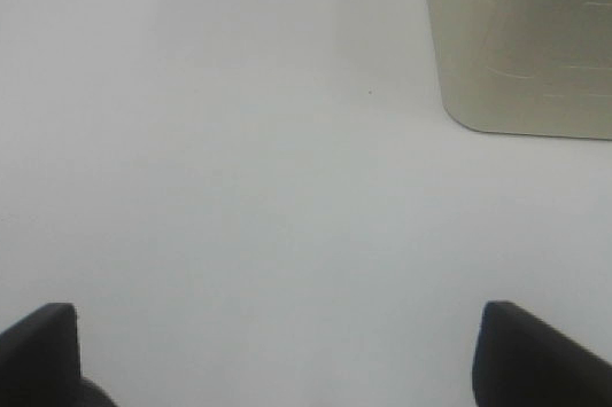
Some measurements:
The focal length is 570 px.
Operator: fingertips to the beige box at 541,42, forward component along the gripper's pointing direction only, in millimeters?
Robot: 254 millimeters forward.
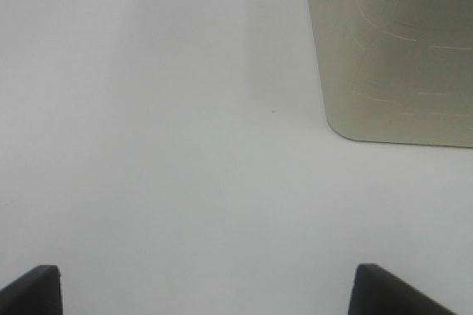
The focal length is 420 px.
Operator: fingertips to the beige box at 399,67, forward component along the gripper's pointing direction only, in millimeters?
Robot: 248 millimeters forward.
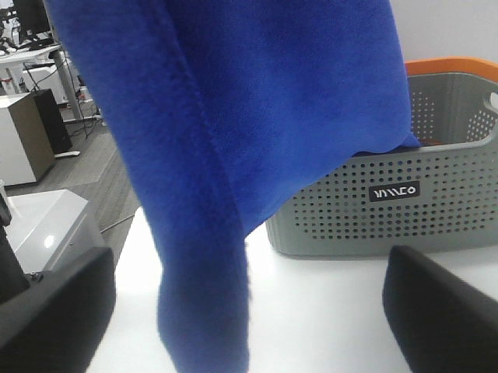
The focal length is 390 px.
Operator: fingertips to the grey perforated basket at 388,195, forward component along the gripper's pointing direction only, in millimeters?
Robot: 267 millimeters forward.
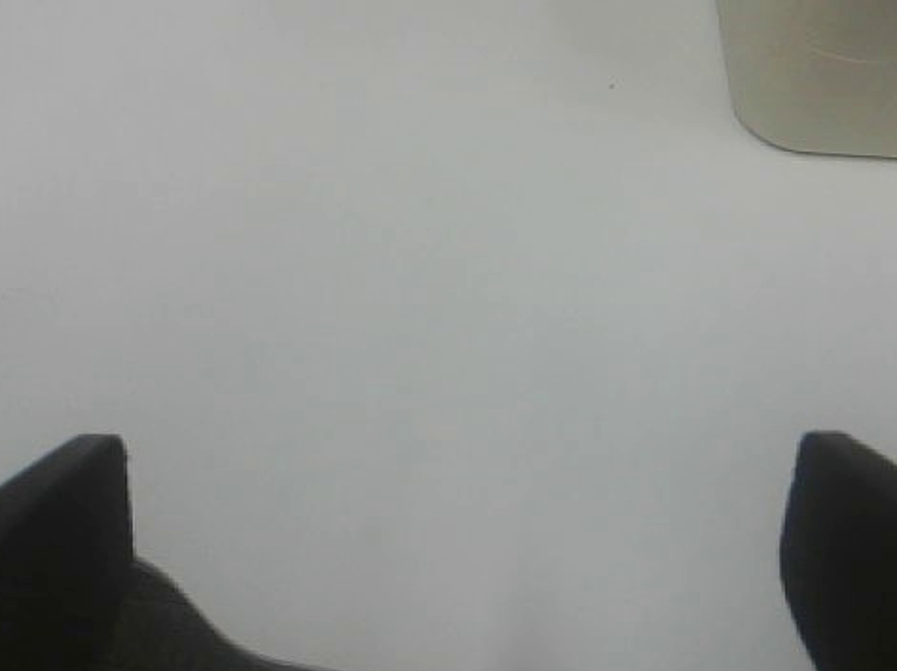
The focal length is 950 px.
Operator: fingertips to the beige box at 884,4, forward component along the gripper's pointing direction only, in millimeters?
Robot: 255 millimeters forward.
